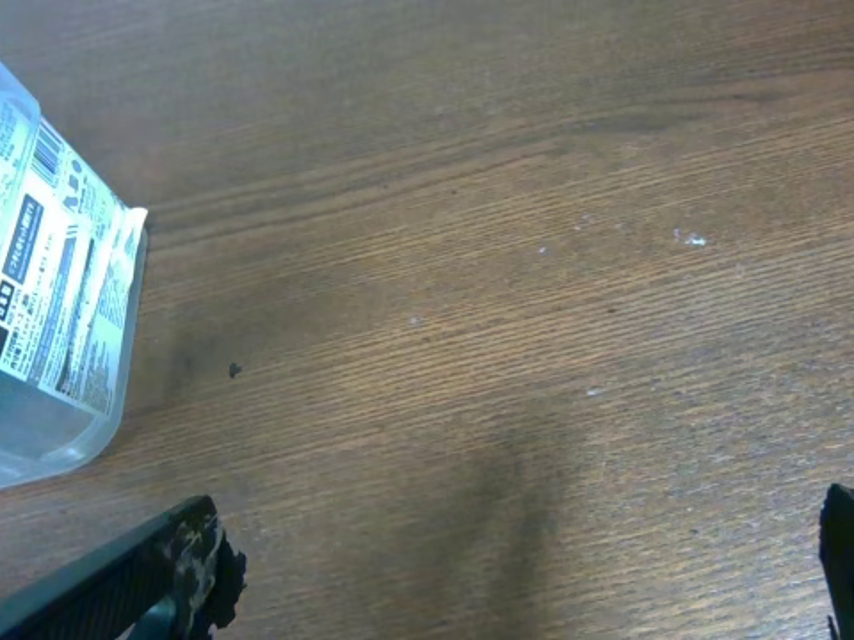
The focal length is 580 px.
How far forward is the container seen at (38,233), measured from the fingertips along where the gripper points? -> About 4.0 in.
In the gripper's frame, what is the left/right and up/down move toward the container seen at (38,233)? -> Shift 5.7 in left and 0.8 in up.
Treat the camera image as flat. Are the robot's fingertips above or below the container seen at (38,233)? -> In the camera image, the robot's fingertips are below the container seen at (38,233).
